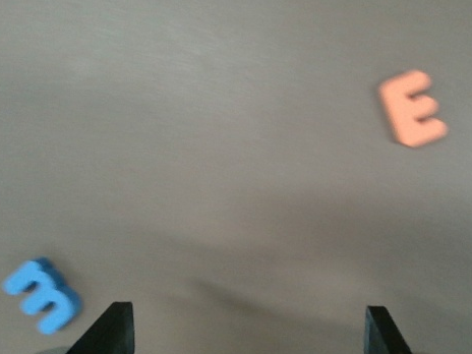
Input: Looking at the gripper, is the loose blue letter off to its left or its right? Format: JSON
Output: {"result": "left"}
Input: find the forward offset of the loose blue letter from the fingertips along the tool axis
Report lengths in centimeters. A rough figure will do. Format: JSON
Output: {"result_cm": 4}
